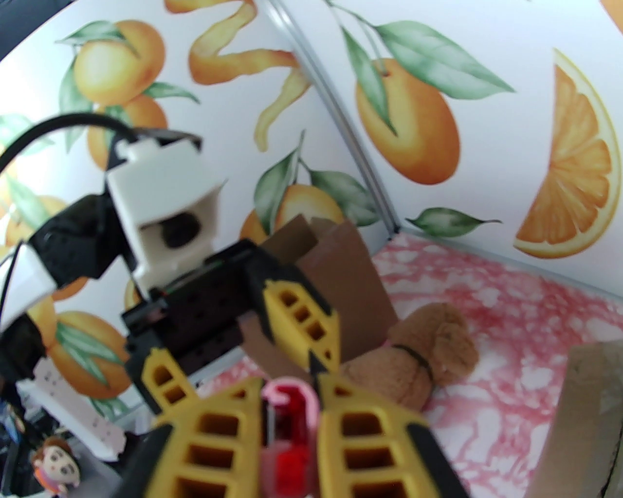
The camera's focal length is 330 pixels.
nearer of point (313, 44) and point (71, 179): Point (71, 179).
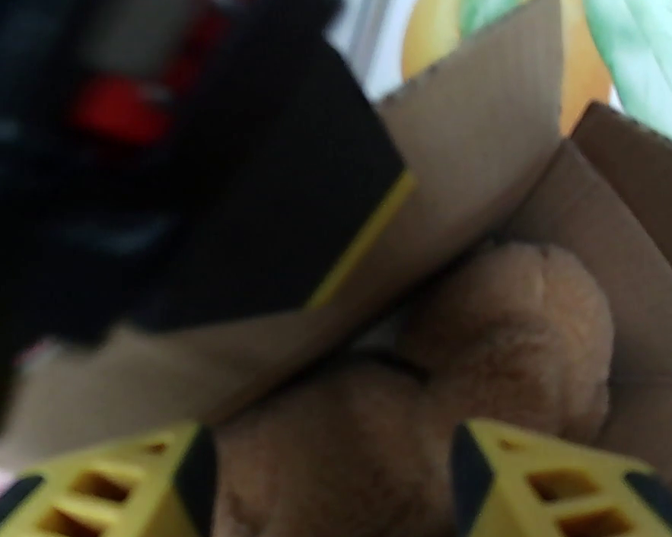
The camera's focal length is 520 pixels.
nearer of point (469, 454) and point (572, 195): Point (469, 454).
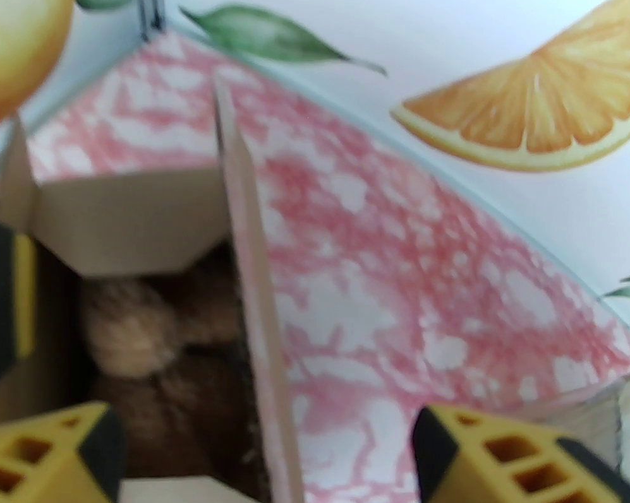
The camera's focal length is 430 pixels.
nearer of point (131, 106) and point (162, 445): Point (162, 445).
